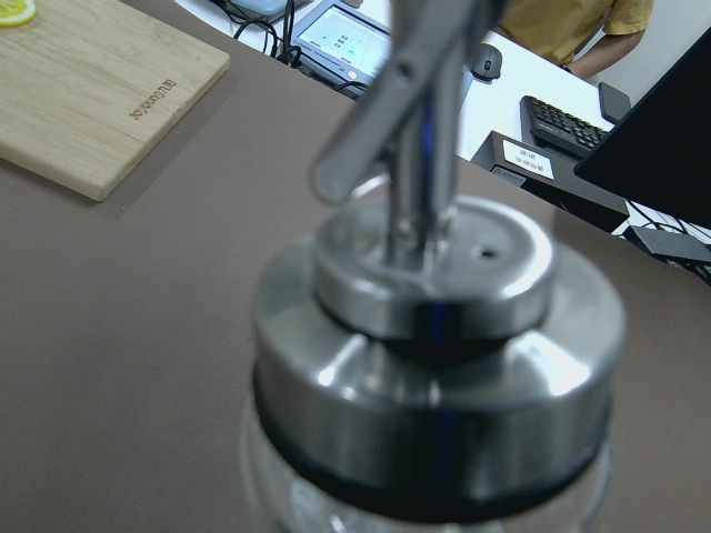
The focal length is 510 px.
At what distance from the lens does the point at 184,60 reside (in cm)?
51.5

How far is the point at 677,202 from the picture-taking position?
64.4 centimetres

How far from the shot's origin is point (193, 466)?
0.312m

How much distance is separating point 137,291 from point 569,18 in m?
1.368

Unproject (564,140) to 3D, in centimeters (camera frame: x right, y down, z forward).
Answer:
(36.6, -21.9, 90.4)

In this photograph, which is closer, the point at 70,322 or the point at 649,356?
the point at 70,322

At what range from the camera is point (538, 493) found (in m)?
0.160

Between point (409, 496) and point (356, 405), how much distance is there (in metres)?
0.032

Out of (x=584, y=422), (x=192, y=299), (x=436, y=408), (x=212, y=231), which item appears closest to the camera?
(x=436, y=408)

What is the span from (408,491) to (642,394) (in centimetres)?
43.3

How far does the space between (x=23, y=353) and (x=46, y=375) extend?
0.068 feet

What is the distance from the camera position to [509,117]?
941mm

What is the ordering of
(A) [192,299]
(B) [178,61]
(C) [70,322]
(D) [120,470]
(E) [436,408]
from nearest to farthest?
(E) [436,408]
(D) [120,470]
(C) [70,322]
(A) [192,299]
(B) [178,61]

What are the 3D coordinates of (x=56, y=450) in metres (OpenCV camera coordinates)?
(-0.171, 0.106, 0.291)

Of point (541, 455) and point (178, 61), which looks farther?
point (178, 61)

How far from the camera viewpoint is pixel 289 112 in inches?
21.78

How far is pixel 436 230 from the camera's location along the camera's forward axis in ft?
0.554

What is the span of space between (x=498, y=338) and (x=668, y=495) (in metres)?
0.390

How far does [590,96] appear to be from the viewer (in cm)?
114.3

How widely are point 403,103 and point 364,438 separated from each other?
96 mm

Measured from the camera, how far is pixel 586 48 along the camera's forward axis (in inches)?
58.42

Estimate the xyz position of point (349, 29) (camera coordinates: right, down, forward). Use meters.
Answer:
(-0.013, -0.398, 0.868)

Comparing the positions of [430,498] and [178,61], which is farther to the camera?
[178,61]
